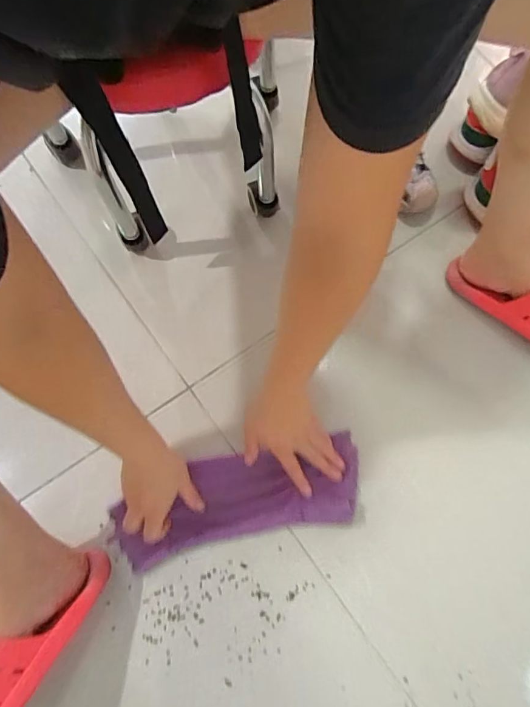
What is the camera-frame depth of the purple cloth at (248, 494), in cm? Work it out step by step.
Edges: (114, 528), (357, 471)
True size parallel to the image plane ≈ 35.0 cm
Apparent size = √((357 − 114)² + (528 − 471)²) = 250 px
Focal length ≈ 430 px
Depth = focal length × true size ÷ apparent size = 430 × 35.0 ÷ 250 = 60.2 cm
